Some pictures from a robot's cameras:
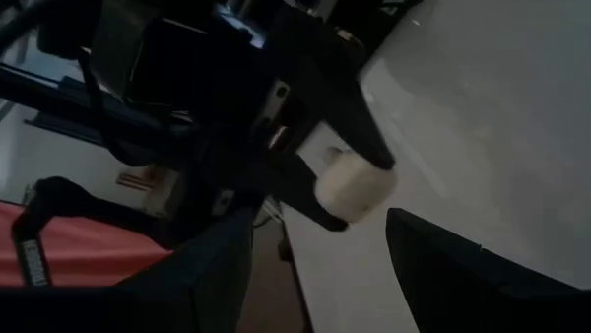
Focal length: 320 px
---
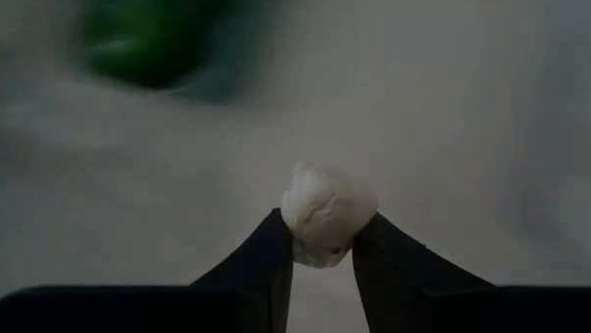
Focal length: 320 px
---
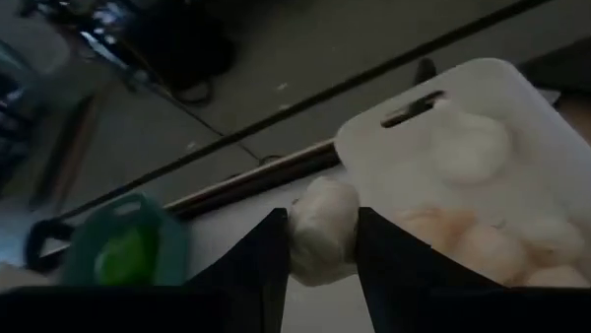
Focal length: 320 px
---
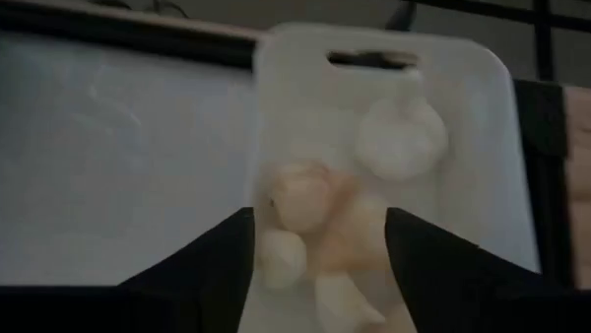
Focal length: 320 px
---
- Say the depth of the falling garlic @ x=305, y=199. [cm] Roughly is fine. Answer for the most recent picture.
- 18 centimeters.
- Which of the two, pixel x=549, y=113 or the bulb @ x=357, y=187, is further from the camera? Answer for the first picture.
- Pixel x=549, y=113.
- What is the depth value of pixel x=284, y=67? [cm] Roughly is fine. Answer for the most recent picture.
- 19 centimeters.
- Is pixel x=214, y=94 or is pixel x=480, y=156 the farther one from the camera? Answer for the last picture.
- Pixel x=214, y=94.
